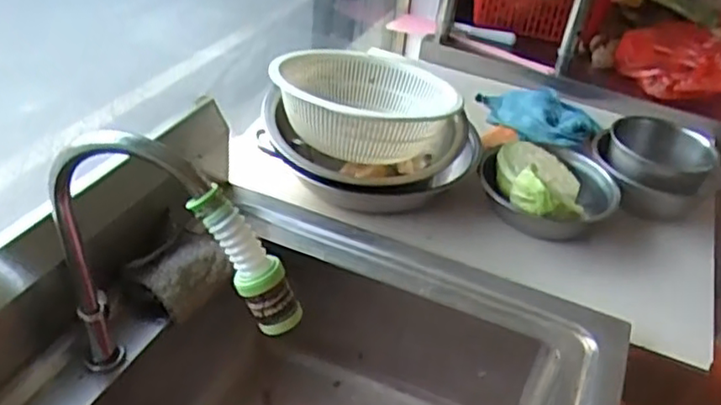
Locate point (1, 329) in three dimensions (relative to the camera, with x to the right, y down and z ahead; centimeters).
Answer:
(-36.2, 12.8, 66.0)

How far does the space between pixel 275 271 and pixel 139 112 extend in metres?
0.379

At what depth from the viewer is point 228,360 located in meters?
0.882

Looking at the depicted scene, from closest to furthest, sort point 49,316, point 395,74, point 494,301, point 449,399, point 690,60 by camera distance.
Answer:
point 49,316 → point 494,301 → point 449,399 → point 395,74 → point 690,60

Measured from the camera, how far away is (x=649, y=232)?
3.068ft

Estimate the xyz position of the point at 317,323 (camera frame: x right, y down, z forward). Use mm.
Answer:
(-58, 163, 883)

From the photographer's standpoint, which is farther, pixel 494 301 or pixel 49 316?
pixel 494 301

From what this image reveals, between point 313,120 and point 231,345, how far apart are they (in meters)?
0.323

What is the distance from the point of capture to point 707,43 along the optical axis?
1.150 meters

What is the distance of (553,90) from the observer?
1.223 meters

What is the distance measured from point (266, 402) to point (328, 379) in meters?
0.091

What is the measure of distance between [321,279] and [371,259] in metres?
0.070

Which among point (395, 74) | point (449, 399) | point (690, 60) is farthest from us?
point (690, 60)

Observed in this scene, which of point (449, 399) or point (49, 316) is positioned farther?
point (449, 399)

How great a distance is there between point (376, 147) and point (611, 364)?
1.283ft

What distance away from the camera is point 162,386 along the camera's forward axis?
83.6 centimetres

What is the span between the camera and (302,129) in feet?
2.969

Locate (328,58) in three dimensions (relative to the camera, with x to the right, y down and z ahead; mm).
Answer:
(-50, -228, 1034)

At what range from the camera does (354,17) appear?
4.879 ft

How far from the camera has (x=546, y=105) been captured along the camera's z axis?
1.154 m

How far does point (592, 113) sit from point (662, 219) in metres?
0.277

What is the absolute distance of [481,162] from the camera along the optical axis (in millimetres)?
949

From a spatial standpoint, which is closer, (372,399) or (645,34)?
(372,399)
